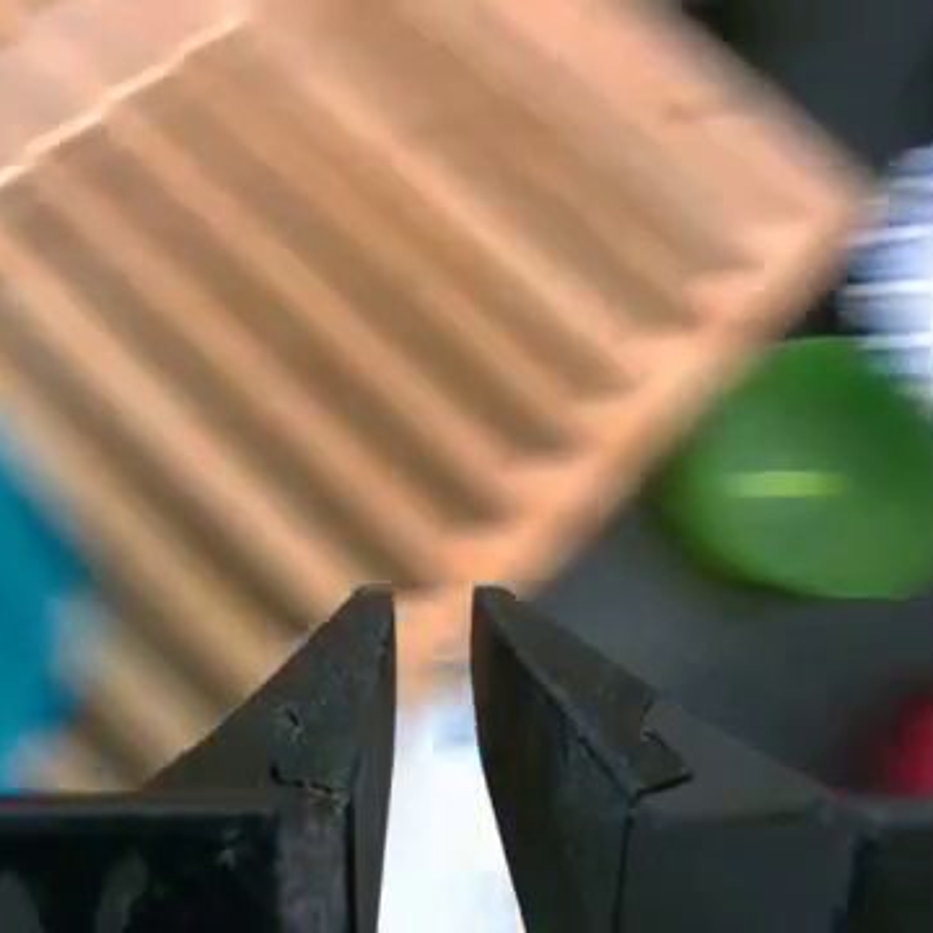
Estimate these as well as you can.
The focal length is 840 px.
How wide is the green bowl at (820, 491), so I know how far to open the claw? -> 12.6 centimetres
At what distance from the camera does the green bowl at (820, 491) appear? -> 40.7 centimetres
